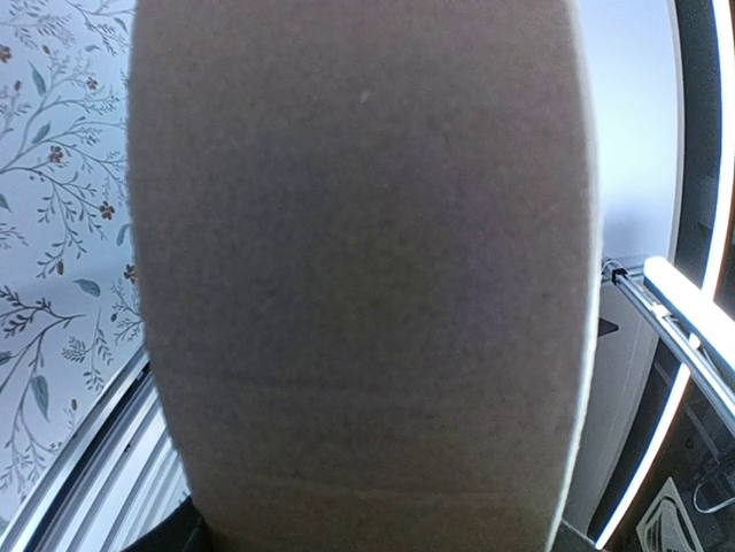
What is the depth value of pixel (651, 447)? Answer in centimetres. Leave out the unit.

241.4

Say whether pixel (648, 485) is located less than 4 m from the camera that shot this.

Yes

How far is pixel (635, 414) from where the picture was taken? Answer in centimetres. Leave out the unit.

282.1

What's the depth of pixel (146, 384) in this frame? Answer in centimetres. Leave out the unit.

31.9

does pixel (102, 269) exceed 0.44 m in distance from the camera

No

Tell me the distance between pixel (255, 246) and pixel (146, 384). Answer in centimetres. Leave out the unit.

35.3

